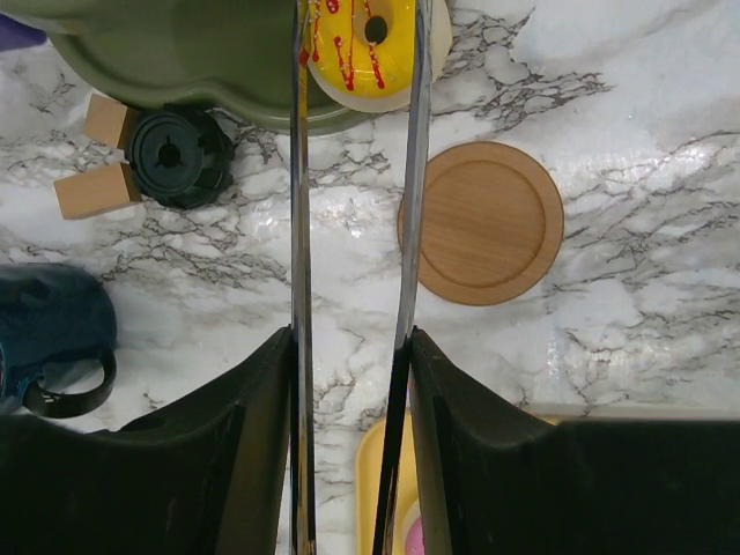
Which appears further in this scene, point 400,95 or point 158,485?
point 400,95

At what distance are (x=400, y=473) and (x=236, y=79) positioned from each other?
25.5 centimetres

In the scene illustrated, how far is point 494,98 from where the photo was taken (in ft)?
0.806

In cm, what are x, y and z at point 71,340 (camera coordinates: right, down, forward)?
(-17.8, 3.4, 26.4)

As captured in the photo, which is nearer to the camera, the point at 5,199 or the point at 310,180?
the point at 310,180

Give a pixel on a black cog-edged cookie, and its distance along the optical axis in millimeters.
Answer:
(179, 153), 250 millimeters

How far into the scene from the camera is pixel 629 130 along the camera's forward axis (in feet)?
0.775

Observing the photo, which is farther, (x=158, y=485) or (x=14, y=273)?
(x=14, y=273)

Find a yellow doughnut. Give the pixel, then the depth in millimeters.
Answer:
(365,56), 188 millimeters

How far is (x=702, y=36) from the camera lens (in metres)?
0.225

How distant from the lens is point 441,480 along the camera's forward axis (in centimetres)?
7.1

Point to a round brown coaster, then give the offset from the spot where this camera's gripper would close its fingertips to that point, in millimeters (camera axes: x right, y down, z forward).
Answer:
(491, 222), offset (71, -52, 99)

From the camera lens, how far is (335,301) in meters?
0.276

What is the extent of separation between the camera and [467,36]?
244mm

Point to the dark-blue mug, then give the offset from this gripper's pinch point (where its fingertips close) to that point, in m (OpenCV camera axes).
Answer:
[52,335], offset (-0.174, 0.011, 0.102)

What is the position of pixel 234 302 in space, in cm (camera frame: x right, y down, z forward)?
(-8.8, 1.2, 28.7)

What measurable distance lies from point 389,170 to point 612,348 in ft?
0.529

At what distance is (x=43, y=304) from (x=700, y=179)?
1.189 feet

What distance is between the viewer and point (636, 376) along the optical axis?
25.2 centimetres

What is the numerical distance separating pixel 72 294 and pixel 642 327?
33.4 centimetres

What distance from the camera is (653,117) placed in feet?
0.766
